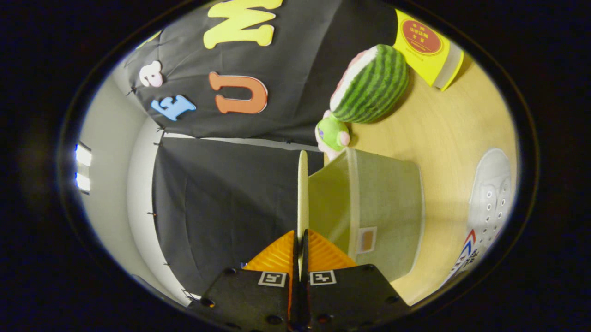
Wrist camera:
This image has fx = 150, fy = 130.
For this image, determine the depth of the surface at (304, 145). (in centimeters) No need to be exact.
103cm.

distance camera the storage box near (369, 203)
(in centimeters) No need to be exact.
16cm.

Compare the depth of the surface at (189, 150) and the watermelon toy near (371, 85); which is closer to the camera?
The watermelon toy near (371, 85).

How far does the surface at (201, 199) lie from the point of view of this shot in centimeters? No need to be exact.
83cm.

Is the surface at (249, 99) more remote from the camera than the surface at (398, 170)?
Yes.

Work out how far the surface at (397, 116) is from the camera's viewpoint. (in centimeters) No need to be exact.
29cm.

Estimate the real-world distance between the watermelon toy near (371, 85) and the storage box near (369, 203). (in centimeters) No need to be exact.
26cm.

